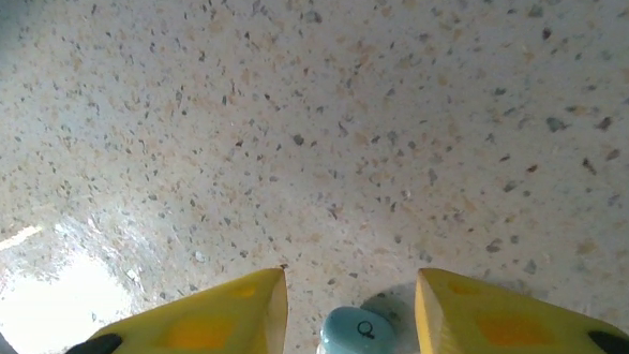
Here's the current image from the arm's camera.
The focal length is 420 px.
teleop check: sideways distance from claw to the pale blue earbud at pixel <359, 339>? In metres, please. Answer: right 0.003 m
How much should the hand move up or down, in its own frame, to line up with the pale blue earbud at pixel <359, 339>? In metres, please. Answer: down 0.029 m
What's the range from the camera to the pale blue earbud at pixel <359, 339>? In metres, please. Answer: 0.114 m
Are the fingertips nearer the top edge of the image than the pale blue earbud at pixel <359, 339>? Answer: yes
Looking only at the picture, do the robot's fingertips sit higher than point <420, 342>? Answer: yes
